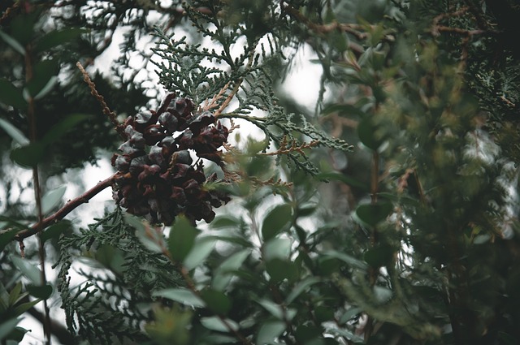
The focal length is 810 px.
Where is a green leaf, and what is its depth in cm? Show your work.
Position in the image: (343, 179)
Edge pixels: (317, 174), (369, 187)
Apparent size = sqrt((369 - 317)^2 + (187 - 174)^2) = 54 px
True size ≈ 3.1 cm
Depth = focal length * true size / apparent size = 810 * 3.1 / 54 = 46.5 cm
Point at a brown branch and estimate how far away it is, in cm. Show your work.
Position in the image: (101, 101)
Edge pixels: (77, 62), (126, 139)
Apparent size = sqrt((126 - 77)^2 + (139 - 62)^2) = 91 px
True size ≈ 5.5 cm
Depth = focal length * true size / apparent size = 810 * 5.5 / 91 = 49.0 cm
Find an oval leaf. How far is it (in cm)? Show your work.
Position in the image: (58, 37)
Edge pixels: (34, 48), (86, 29)
Apparent size = sqrt((86 - 34)^2 + (48 - 29)^2) = 55 px
True size ≈ 2.9 cm
Depth = focal length * true size / apparent size = 810 * 2.9 / 55 = 42.7 cm
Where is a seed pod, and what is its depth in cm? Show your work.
Position in the image: (170, 162)
Edge pixels: (157, 221), (184, 99)
Apparent size = sqrt((184 - 157)^2 + (221 - 99)^2) = 125 px
True size ≈ 7.4 cm
Depth = focal length * true size / apparent size = 810 * 7.4 / 125 = 48.0 cm
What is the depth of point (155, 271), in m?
0.477
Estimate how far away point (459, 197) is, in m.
0.415
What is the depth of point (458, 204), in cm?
41.3
